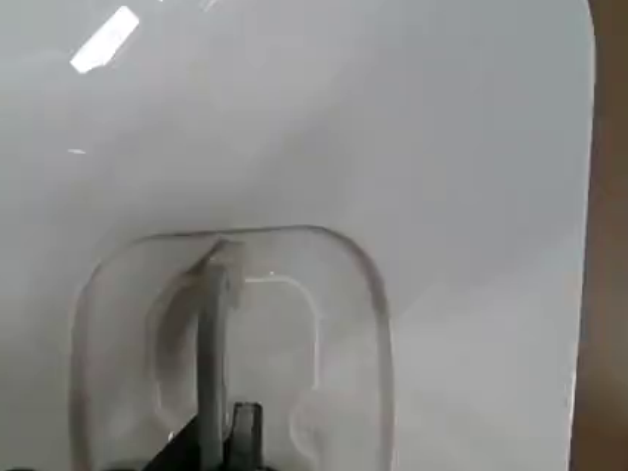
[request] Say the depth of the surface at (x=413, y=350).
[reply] It's about 20.2 centimetres away.
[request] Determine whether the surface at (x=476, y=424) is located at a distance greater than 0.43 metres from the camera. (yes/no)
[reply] No
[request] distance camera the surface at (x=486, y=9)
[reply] 19.6 centimetres, roughly.
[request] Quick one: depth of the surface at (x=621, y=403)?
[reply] Its depth is about 49.4 centimetres.
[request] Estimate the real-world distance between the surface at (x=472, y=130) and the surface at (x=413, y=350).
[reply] I'd say 7.9 centimetres.
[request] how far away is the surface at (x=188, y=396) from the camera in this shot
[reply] The camera is 17.2 centimetres from the surface at (x=188, y=396).
